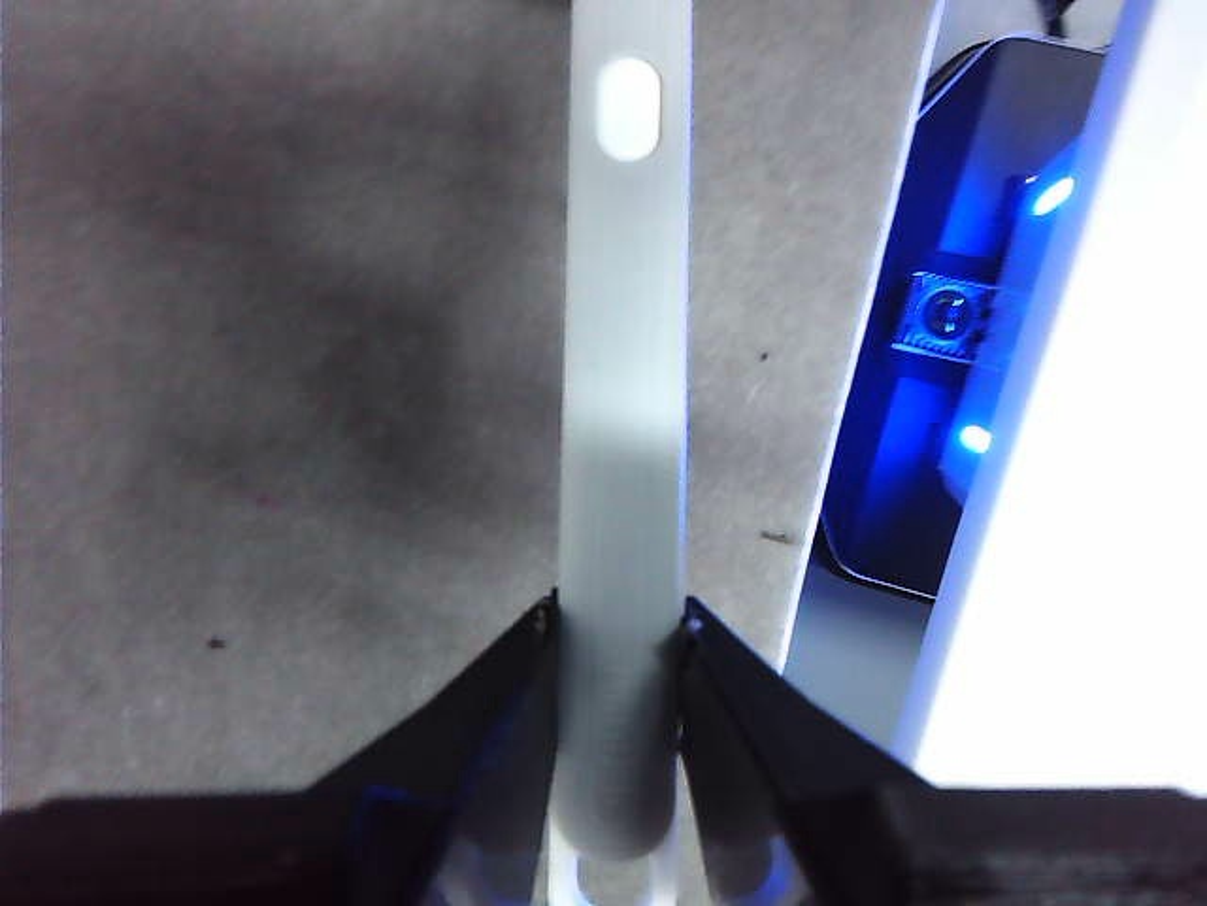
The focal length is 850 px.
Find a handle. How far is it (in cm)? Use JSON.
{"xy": [623, 378], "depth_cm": 11.7}
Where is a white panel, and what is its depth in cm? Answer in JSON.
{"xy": [1075, 569], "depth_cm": 21.7}
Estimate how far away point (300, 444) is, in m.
0.236
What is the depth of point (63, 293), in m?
0.240
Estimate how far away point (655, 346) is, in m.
0.116
